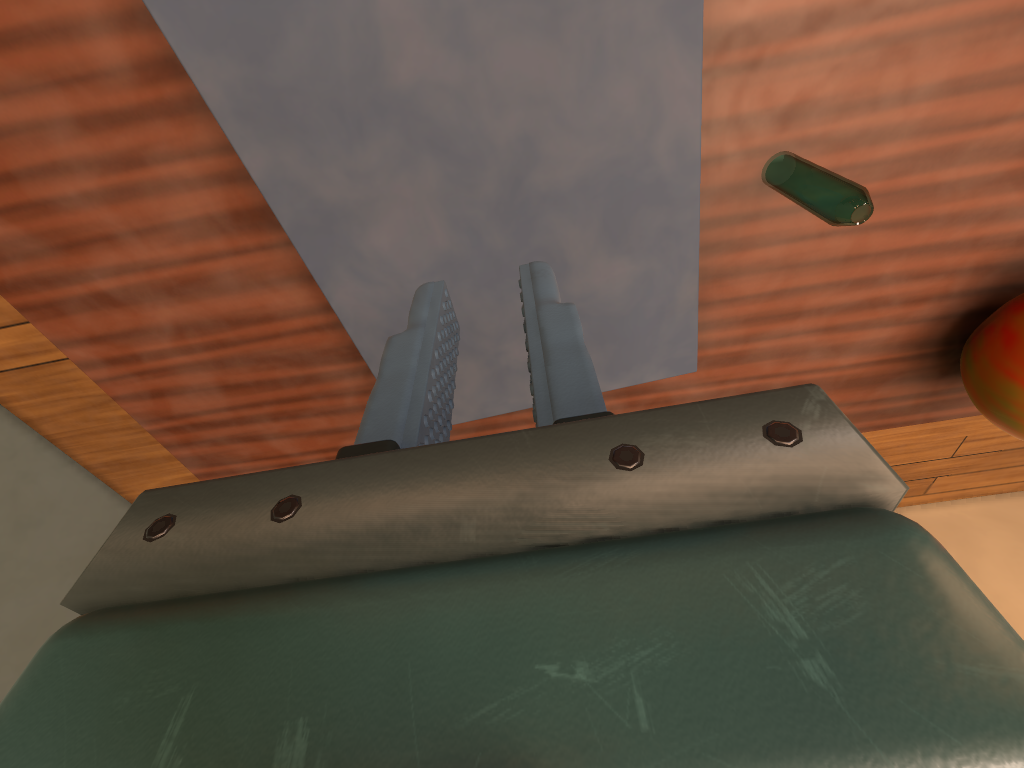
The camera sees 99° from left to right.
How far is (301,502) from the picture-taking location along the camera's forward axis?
0.065 metres

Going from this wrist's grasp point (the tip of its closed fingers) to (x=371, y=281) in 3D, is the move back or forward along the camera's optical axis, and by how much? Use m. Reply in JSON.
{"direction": "forward", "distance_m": 0.153}

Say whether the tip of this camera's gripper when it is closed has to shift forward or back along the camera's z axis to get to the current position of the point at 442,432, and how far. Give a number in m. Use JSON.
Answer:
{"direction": "back", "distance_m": 0.040}

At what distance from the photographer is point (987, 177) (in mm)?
301

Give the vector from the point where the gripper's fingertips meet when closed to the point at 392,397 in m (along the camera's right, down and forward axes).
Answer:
(-0.019, 0.033, -0.049)

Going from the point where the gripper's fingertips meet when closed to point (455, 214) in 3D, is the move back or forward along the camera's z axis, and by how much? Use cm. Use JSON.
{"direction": "forward", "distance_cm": 12.5}

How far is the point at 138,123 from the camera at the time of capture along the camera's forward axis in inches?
10.25

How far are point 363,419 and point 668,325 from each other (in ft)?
0.946

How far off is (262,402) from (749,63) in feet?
1.475

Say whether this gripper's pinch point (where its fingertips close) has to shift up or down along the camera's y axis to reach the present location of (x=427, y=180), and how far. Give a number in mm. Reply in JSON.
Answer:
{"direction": "up", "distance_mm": 92}

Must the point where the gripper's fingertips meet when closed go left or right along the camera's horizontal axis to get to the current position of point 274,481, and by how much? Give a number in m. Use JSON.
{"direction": "left", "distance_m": 0.030}

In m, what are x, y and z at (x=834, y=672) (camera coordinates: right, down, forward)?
(0.028, 0.025, 0.038)

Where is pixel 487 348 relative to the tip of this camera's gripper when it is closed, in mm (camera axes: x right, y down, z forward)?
(-11, 2, 193)

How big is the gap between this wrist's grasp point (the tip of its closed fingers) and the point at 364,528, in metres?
0.103

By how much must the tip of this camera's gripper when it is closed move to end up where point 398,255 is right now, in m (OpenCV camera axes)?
(-0.067, -0.056, 0.141)

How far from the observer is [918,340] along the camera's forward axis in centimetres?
39.1

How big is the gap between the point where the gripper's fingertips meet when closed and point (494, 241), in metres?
0.152

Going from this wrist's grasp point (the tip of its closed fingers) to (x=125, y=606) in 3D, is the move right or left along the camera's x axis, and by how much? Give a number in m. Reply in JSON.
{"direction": "left", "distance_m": 0.044}

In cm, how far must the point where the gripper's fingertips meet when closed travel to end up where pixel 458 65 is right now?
15.7

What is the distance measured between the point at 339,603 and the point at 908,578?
2.36 inches
